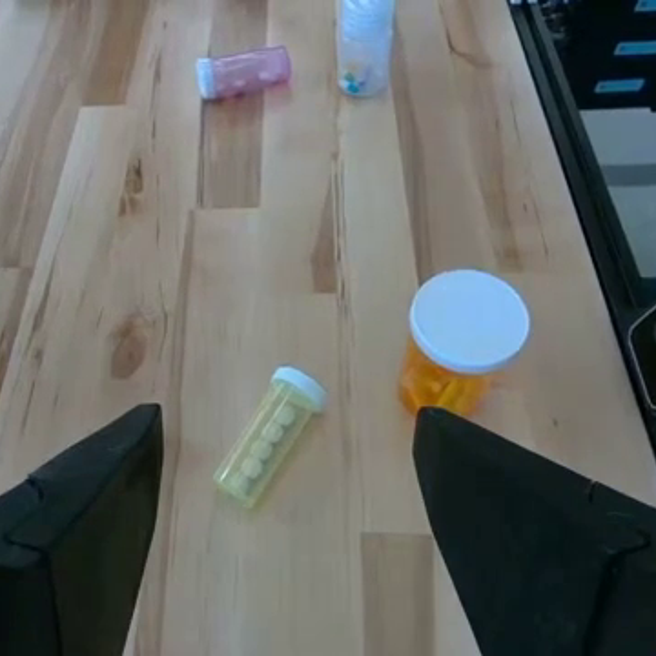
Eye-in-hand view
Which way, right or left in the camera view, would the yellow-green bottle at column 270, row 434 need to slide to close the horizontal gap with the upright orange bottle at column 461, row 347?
Right
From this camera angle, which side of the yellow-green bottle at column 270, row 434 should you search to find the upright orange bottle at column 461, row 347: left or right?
Right
